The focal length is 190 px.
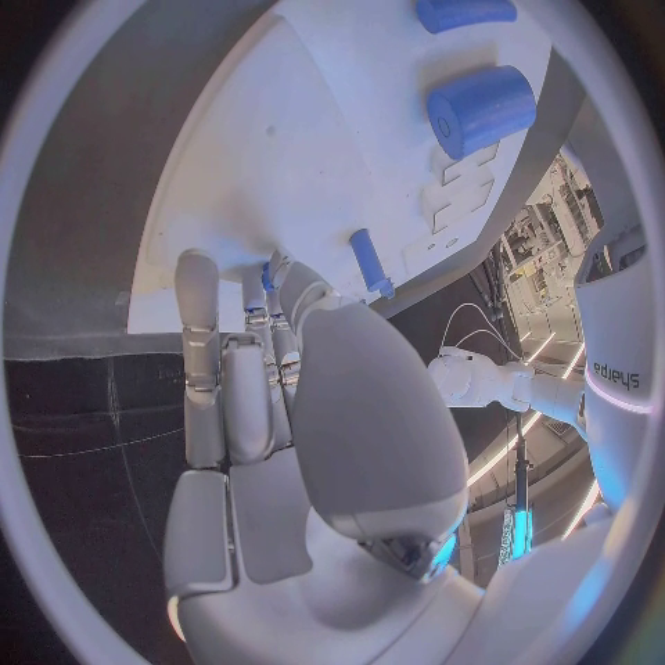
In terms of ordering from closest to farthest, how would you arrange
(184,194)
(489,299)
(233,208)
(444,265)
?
(184,194) < (233,208) < (444,265) < (489,299)

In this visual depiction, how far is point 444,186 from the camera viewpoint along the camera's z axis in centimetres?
10.9

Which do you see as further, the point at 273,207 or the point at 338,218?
the point at 338,218

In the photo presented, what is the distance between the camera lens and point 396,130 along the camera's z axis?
77 millimetres

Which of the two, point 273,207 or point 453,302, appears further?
point 453,302

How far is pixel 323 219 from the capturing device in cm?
12.6

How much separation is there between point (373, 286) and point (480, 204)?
0.459 feet

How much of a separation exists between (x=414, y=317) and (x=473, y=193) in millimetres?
666

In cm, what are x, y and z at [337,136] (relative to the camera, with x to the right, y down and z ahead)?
(0.6, -7.8, 7.4)

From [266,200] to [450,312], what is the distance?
79.7 cm

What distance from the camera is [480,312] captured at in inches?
24.42

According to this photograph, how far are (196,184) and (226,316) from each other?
0.483ft

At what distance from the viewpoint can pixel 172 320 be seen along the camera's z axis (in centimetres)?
15.2

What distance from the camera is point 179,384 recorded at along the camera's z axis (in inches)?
21.74

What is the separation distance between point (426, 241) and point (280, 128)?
21.3 centimetres

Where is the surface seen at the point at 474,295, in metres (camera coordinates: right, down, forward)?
(0.619, -0.120, 0.625)

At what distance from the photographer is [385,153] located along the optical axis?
89 mm

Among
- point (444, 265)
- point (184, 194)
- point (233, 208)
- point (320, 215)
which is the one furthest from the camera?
point (444, 265)

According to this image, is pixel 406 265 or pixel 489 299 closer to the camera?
pixel 406 265

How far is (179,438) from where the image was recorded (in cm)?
52.7

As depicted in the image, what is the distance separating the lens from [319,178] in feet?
0.31

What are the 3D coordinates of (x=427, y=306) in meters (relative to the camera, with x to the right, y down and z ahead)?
(0.424, -0.083, 0.707)

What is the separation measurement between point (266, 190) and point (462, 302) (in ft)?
2.69
